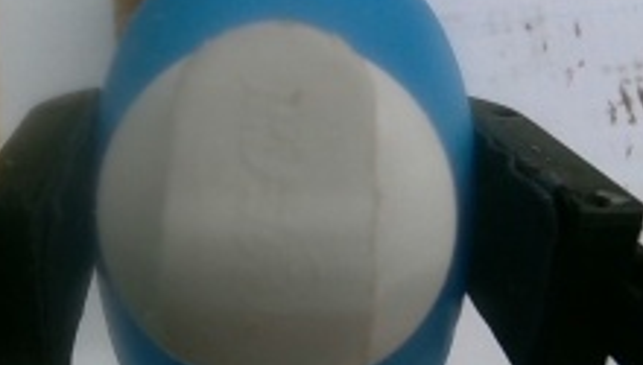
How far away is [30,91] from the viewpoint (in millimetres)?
428

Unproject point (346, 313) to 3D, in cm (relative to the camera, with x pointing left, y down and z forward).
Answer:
(-0.2, 1.5, 7.5)

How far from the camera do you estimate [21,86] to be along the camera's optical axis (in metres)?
0.427

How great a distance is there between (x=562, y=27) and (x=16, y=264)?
1.450 ft

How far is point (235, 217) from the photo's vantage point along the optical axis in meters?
0.073

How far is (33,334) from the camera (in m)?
0.073

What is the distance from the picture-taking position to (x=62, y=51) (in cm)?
42.7

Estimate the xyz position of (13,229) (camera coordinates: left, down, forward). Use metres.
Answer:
(0.034, 0.005, 0.067)

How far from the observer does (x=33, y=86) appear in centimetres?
42.8

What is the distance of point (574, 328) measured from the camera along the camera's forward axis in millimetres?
85

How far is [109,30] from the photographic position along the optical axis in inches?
16.86

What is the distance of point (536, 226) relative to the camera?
83mm

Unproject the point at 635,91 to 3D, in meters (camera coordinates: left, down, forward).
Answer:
(-0.203, -0.061, 0.456)
